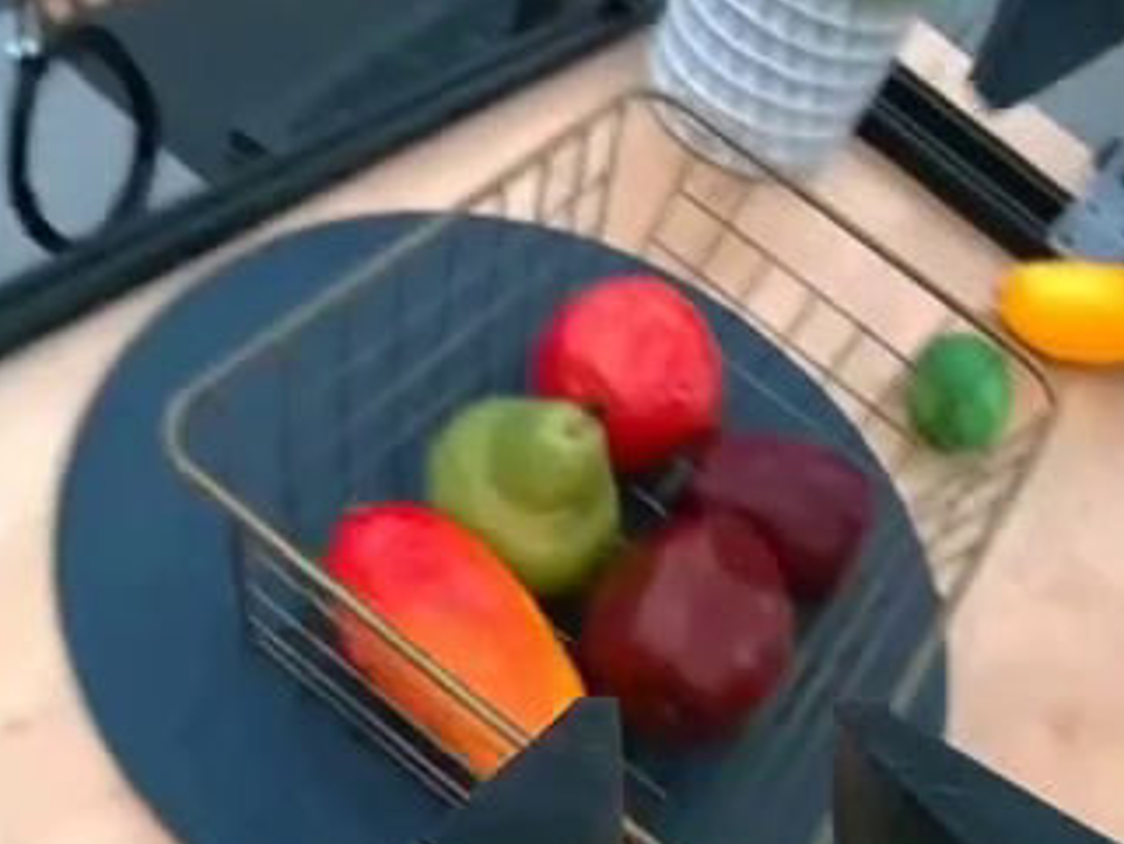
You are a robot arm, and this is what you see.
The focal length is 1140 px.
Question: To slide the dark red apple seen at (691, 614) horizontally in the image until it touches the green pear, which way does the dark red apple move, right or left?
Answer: left

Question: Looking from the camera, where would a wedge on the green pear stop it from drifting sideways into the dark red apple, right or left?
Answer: right

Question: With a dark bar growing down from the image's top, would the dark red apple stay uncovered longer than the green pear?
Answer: yes

